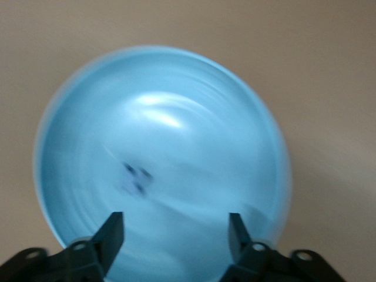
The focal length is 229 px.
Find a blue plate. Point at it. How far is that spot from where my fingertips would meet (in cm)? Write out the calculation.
Where the fingertips would meet: pixel (175, 229), depth ≈ 16.4 cm
Blue plate: pixel (176, 88), depth ≈ 18.1 cm
Ahead = object depth - fingertip depth = 18.1 - 16.4 = 1.7 cm
Right of the fingertips ≈ 0.0 cm
Down from the fingertips ≈ -10.6 cm
Straight-line distance = √(ahead² + right² + down²) = √(1.7² + 0.0² + (-10.6)²) = 10.7 cm
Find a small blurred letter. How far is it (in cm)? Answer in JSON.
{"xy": [135, 179], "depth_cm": 19.7}
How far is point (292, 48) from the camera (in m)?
0.179
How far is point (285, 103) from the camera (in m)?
0.184
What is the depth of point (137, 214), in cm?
20.0
